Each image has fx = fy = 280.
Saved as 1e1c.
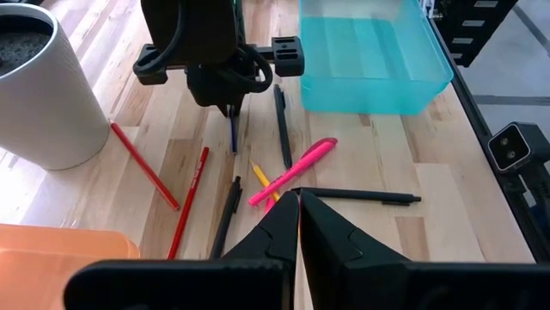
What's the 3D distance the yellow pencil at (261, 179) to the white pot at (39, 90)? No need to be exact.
Around 9in
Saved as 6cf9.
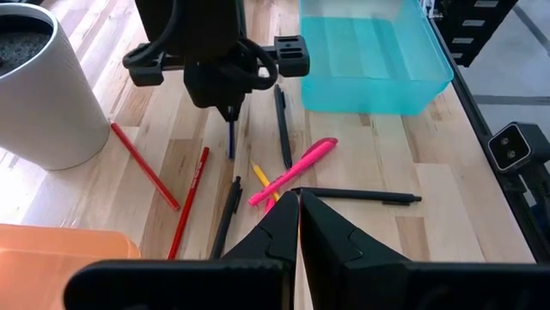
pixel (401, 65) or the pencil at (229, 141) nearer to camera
The pencil at (229, 141)
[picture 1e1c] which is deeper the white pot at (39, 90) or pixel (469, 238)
Pixel (469, 238)
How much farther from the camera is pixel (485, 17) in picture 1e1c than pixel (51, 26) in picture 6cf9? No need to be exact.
13in
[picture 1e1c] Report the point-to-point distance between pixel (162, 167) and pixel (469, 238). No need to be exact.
Around 14in
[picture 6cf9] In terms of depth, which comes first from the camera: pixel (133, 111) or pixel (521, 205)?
Pixel (521, 205)
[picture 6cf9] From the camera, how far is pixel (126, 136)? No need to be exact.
Around 14in
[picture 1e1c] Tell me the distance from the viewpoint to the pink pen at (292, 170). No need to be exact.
Around 13in
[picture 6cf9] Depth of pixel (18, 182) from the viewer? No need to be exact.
Around 13in
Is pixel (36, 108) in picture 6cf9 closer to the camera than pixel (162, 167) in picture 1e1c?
Yes
